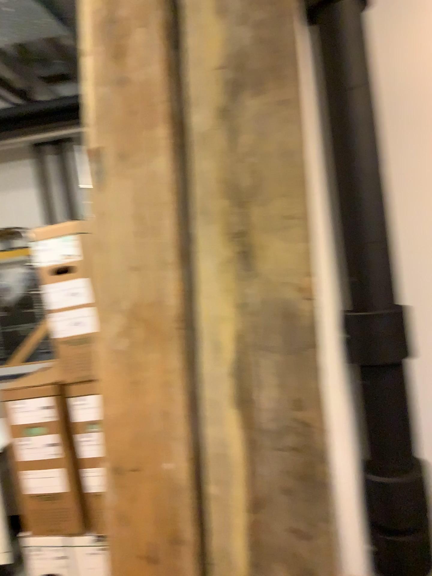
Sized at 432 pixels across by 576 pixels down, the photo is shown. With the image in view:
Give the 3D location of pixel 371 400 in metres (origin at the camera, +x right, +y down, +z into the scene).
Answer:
(0.50, 0.38, 1.53)

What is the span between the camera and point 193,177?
3.64 ft

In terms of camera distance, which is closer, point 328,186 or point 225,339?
point 225,339

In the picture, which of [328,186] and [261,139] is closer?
[261,139]

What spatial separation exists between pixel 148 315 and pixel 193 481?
404mm

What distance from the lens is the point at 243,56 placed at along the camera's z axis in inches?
42.6

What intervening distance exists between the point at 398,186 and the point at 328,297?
0.64 metres

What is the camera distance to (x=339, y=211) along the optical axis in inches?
48.5

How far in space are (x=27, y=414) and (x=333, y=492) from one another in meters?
1.27

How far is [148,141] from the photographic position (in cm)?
119

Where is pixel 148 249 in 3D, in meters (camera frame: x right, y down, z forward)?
(-0.17, -0.08, 1.19)

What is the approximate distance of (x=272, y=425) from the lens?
1014 millimetres

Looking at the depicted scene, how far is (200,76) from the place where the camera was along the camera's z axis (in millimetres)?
1105

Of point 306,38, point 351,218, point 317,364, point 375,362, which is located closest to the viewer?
point 317,364

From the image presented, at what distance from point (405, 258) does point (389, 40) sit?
671 mm

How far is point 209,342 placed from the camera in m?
1.07

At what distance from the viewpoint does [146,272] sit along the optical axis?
1.19 meters

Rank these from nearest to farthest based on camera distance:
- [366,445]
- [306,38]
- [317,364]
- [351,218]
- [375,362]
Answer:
[317,364] → [306,38] → [351,218] → [375,362] → [366,445]

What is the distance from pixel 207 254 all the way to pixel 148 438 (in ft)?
1.59

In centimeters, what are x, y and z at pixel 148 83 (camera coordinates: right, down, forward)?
(-16, -49, 118)

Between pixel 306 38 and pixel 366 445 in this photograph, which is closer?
pixel 306 38

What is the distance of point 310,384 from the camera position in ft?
3.28

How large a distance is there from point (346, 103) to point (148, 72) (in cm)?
64
